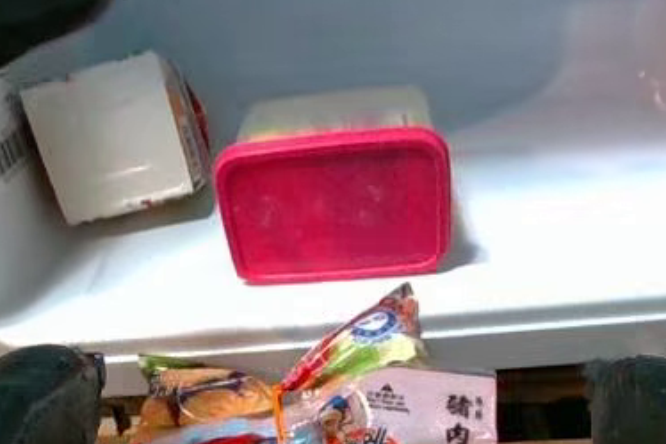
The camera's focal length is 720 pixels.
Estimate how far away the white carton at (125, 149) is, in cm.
32.9
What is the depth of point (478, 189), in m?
0.34
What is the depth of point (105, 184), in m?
0.34
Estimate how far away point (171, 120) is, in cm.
33.2
